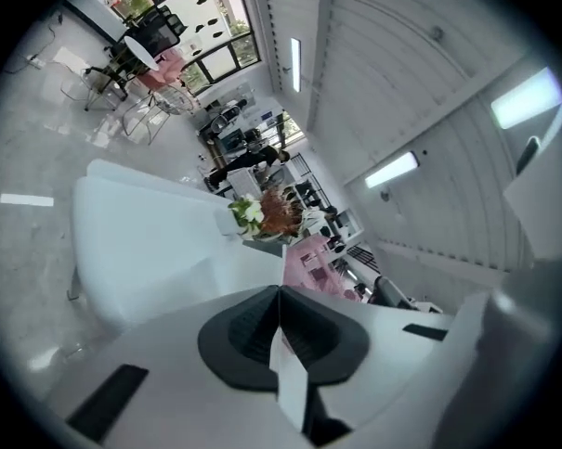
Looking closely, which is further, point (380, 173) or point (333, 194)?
point (333, 194)

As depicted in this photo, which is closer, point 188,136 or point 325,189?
point 188,136

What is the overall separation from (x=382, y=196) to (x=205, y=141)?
4306 millimetres

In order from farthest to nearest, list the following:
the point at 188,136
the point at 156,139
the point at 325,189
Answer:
1. the point at 325,189
2. the point at 188,136
3. the point at 156,139

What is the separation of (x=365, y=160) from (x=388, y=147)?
2.843 ft

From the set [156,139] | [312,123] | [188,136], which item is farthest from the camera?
[312,123]

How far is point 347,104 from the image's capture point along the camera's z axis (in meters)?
1.822

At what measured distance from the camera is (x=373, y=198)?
2.804 metres

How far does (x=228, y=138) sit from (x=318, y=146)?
3.019 meters

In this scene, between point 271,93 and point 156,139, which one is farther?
point 271,93

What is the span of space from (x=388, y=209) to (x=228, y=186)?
10.443 feet

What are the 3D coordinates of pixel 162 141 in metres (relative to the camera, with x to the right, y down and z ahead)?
(-1.719, -1.198, 1.466)

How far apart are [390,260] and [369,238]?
2.818ft

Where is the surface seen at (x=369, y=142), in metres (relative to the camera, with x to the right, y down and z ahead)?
(1.542, -1.420, 1.998)

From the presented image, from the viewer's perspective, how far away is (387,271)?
11.342ft

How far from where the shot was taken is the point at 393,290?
0.211 meters

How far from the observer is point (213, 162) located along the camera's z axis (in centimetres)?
312.2

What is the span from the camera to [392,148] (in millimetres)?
1463

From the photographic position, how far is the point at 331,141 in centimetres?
312.0

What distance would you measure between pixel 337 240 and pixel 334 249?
215 millimetres

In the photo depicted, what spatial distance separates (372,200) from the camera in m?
2.913

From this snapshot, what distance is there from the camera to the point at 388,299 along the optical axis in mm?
214

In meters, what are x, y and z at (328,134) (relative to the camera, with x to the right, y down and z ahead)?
(1.184, -2.240, 3.018)
